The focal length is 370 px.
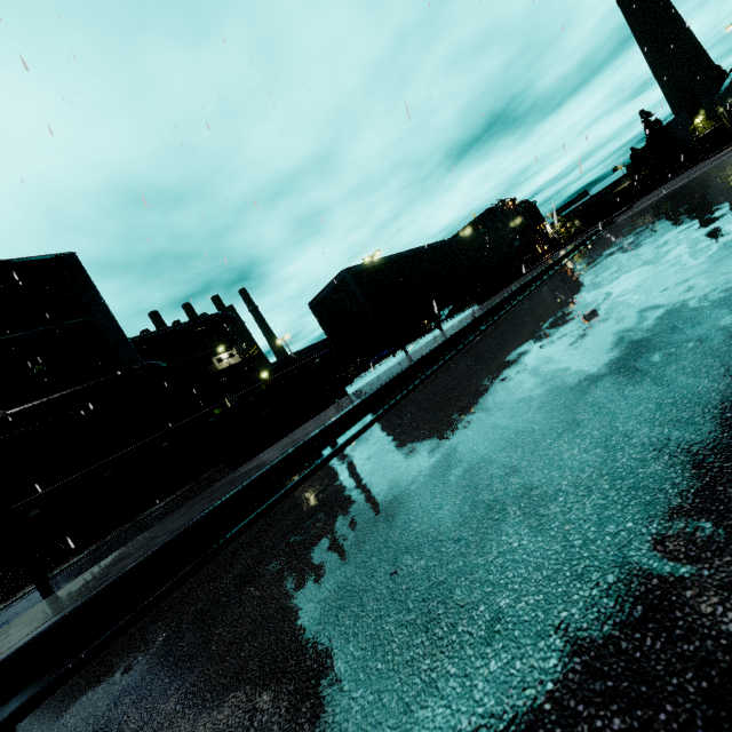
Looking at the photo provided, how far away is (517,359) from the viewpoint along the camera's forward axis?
326 cm

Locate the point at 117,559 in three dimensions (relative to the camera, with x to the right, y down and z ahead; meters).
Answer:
(-2.68, 2.09, 3.94)

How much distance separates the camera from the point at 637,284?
3.34 metres

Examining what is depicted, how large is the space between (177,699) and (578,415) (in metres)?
1.89

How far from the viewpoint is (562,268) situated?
11.8m

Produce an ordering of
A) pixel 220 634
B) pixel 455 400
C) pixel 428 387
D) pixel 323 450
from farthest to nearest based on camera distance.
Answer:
pixel 428 387, pixel 323 450, pixel 455 400, pixel 220 634

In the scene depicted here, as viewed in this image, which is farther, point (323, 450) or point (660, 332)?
point (323, 450)

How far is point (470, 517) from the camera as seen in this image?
4.35 feet

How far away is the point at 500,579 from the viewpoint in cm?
97

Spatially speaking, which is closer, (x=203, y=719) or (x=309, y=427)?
(x=203, y=719)

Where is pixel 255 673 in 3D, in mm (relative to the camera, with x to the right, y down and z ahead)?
(-360, 1001, 1193)

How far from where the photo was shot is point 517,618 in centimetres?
83

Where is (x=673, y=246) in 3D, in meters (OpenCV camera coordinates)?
(3.43, -1.34, 4.09)

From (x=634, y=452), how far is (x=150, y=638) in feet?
8.28

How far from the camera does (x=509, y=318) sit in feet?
22.2

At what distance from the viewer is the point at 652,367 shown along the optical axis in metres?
1.61

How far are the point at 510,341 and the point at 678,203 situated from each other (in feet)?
29.6

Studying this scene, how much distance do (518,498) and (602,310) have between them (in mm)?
2602

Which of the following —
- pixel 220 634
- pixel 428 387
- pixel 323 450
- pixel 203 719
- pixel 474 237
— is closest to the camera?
pixel 203 719

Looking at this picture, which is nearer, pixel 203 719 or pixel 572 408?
pixel 203 719

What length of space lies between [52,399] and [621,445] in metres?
22.4

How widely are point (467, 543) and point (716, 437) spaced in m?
0.76

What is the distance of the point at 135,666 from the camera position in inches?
70.3
